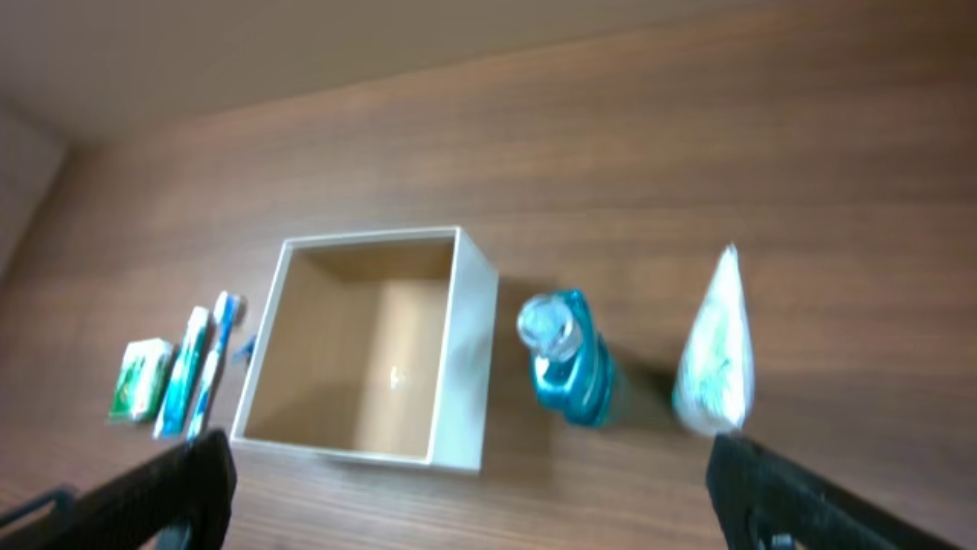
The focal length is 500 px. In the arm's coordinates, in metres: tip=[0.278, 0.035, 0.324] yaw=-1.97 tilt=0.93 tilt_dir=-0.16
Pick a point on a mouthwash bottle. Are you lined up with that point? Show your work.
Mouthwash bottle: pixel (577, 381)
Spot straight below the gripper: (617, 503)
Gap right in the image ≈ -0.008 m
Gap up in the image ≈ 0.067 m
Image right, in the arm's axes = (cos(yaw), sin(yaw)) = (cos(-1.97), sin(-1.97)) = (-0.389, -0.921)
Image up, in the arm's axes = (-sin(yaw), cos(yaw)) = (0.921, -0.389)
Move = gap right * image right + gap up * image up = -0.008 * (-0.389, -0.921) + 0.067 * (0.921, -0.389) = (0.065, -0.019) m
Goal = tip + move = (0.278, 0.035) + (0.065, -0.019) = (0.343, 0.016) m
Distance to move = sqrt(0.065^2 + (-0.019)^2) = 0.068 m
Lined up (within 0.02 m)? 0.068 >= 0.02, so no
